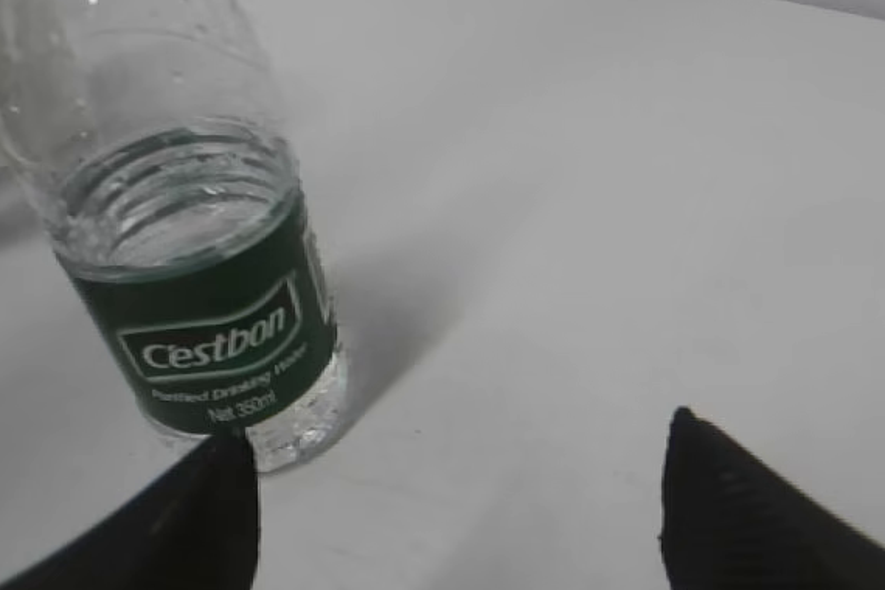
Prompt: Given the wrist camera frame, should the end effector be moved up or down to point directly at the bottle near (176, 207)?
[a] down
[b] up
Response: b

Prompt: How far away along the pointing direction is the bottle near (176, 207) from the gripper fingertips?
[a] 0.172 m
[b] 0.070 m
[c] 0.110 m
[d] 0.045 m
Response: b

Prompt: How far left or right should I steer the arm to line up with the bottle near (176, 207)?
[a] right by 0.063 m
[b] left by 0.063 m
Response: b

